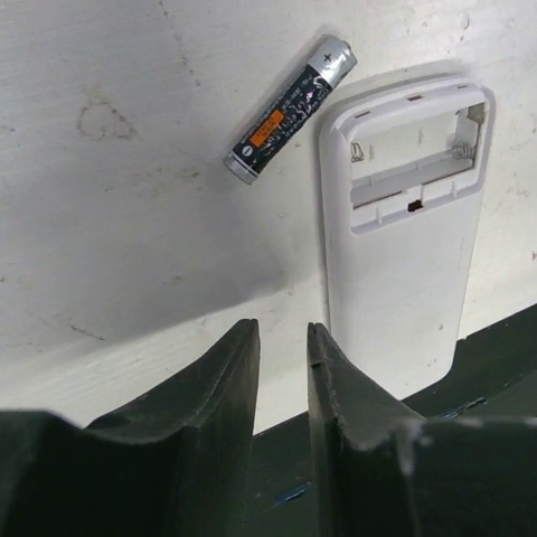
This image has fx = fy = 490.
Ignoring sideways offset, the dark battery at pixel (289, 109) is ahead of the fingertips along the tool axis by 2.7 centimetres.
The left/right displacement of the dark battery at pixel (289, 109) relative to the tool tip is 0.2 centimetres to the right.
To grasp the remote control at pixel (404, 224), the jaws have to slide right.
